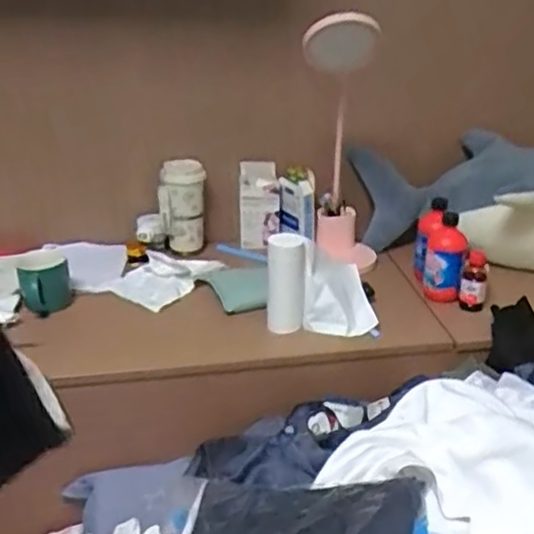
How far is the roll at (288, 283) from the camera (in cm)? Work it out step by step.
Edge pixels: (286, 232), (286, 334)
True span: about 16.8 cm
Span in pixels = 334 - 232 = 102 px
Focal length: about 680 px
Depth = focal length * true span / span in pixels = 680 * 16.8 / 102 = 112.0 cm
